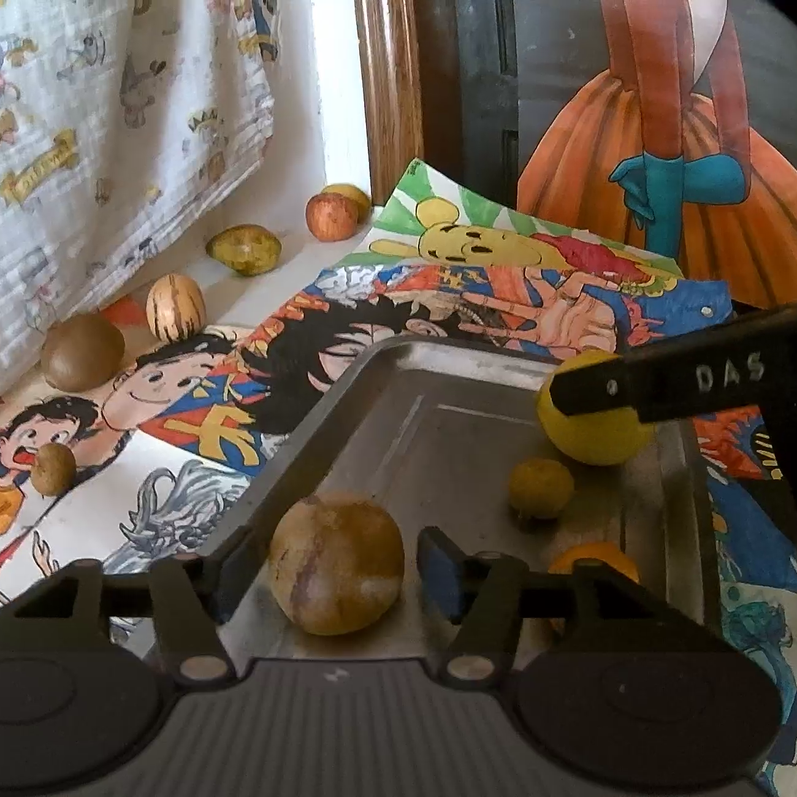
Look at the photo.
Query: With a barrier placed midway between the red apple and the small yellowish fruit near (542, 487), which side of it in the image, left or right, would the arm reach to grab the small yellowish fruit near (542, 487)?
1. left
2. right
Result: 2
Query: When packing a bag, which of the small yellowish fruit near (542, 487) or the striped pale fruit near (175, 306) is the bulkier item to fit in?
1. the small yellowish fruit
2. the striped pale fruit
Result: 2
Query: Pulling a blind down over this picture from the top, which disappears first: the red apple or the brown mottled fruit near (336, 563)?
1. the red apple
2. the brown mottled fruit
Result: 1
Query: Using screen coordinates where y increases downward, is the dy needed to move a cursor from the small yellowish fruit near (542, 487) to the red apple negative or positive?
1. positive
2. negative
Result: 2
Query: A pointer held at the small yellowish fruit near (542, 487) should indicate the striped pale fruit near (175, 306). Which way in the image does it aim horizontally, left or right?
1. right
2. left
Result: 2
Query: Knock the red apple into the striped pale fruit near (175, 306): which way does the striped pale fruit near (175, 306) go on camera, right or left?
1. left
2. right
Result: 1
